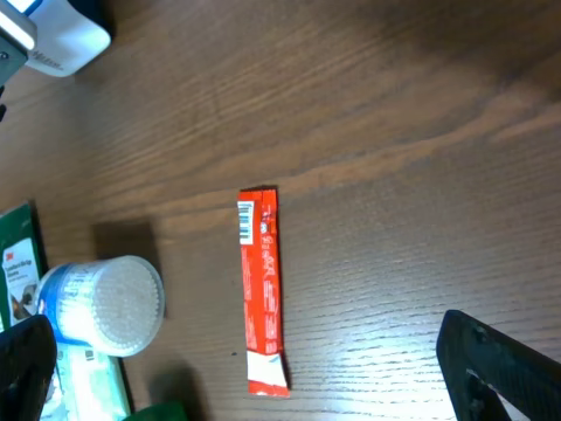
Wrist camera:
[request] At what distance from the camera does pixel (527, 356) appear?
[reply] Somewhere near 75 millimetres.
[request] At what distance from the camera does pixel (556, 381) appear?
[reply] Somewhere near 67 millimetres.
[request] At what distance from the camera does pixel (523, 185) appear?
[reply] Somewhere near 227 millimetres.
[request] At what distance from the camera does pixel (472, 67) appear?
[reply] Somewhere near 234 millimetres.
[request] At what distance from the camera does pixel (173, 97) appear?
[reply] Somewhere near 322 millimetres.
